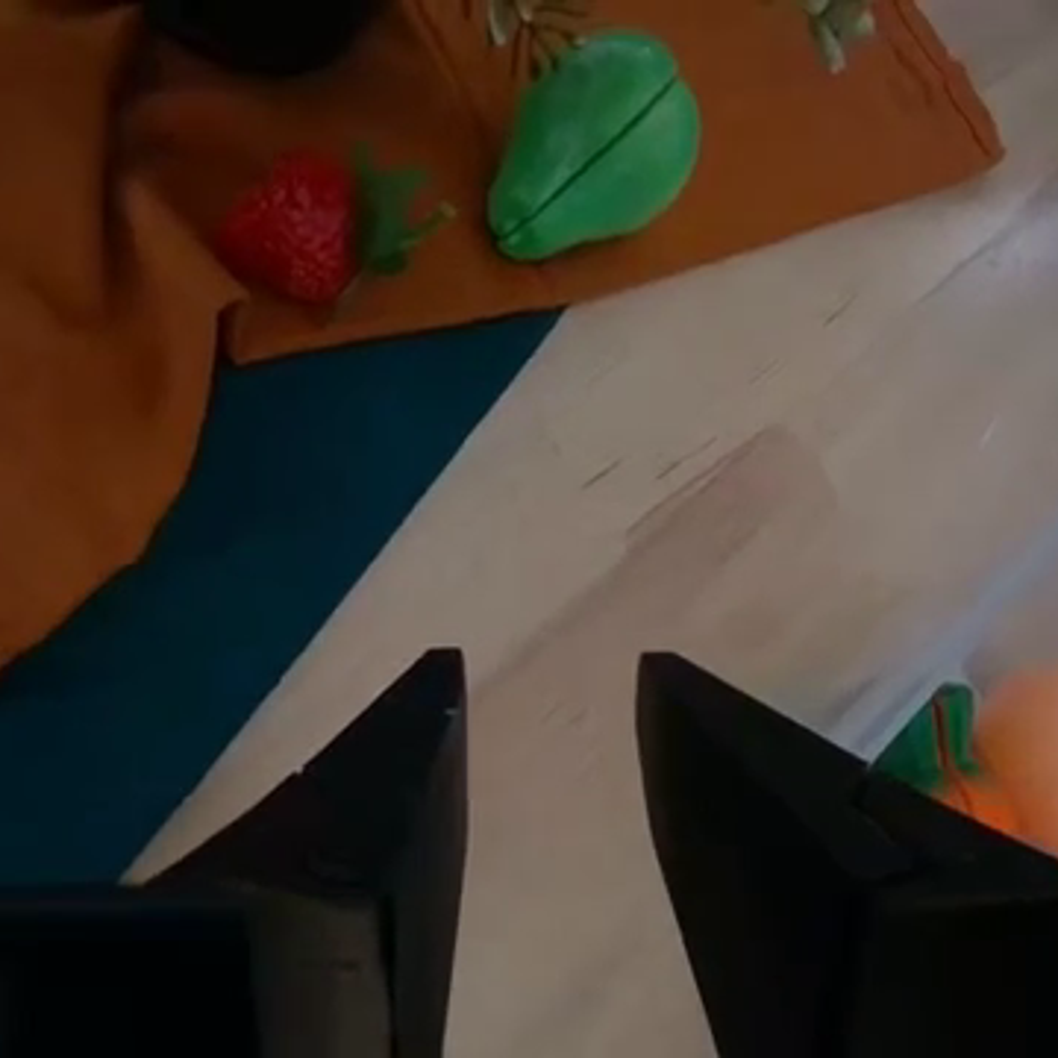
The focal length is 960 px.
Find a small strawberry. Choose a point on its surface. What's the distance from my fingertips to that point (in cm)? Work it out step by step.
Where the fingertips would meet: pixel (556, 705), depth ~ 11.0 cm
Small strawberry: pixel (321, 230), depth ~ 20.9 cm
Forward = object depth - fingertip depth = 20.9 - 11.0 = 9.9 cm
Right of the fingertips ~ -4.2 cm
Down from the fingertips ~ -8.7 cm
Distance = sqrt(forward**2 + right**2 + down**2) = sqrt(9.9**2 + (-4.2)**2 + (-8.7)**2) = 13.8 cm
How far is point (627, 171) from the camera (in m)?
0.237
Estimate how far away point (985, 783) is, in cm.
23.5
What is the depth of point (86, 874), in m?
0.183
